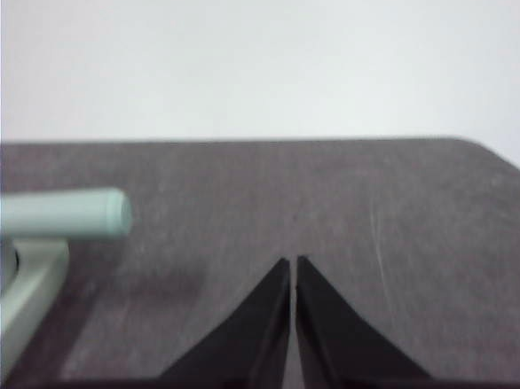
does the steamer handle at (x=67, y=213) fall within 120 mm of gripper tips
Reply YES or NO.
NO
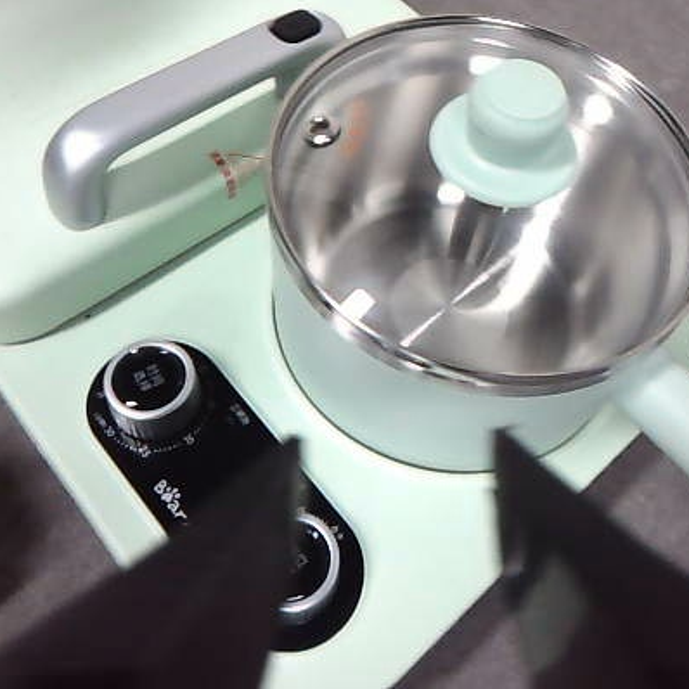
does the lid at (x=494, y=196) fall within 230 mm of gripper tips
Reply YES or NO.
YES
